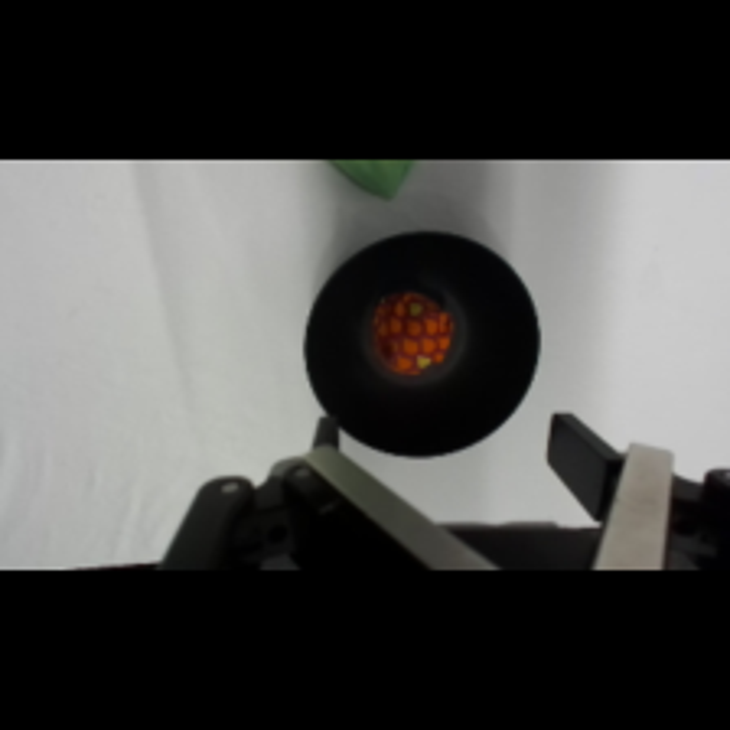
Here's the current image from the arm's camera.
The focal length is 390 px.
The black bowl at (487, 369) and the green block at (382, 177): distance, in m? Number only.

0.178

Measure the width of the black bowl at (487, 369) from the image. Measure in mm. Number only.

179

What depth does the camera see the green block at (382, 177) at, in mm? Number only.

296

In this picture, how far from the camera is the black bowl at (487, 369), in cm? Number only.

34.2

